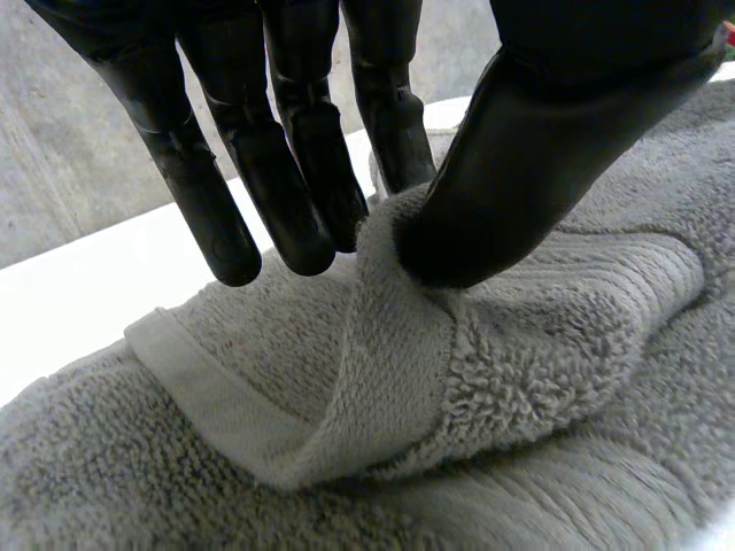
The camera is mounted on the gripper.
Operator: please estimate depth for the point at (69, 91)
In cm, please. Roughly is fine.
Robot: 47
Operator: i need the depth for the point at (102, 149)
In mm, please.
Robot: 500
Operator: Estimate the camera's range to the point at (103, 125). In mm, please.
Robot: 496
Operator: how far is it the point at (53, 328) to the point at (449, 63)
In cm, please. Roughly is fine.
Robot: 81
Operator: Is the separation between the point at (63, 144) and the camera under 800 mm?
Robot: Yes.
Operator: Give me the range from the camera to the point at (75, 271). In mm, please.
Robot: 394
